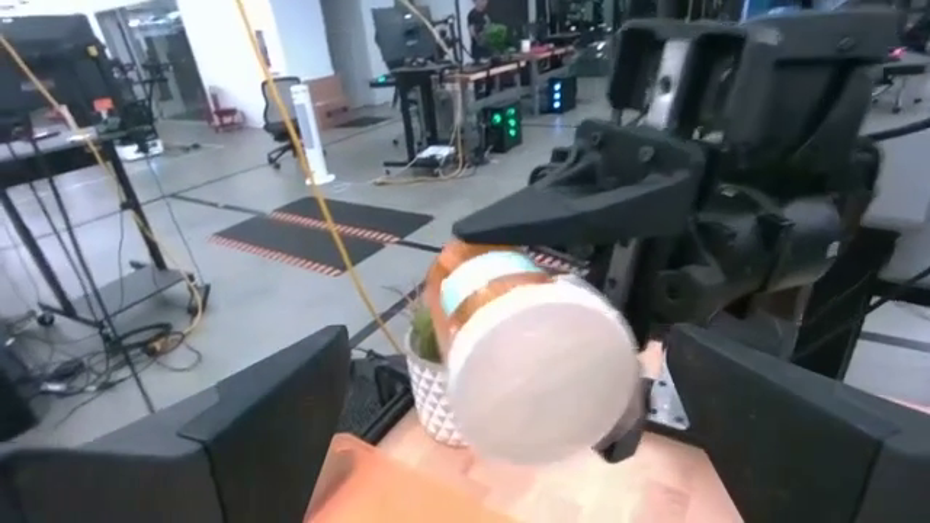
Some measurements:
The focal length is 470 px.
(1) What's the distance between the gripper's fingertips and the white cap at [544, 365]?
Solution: 9mm.
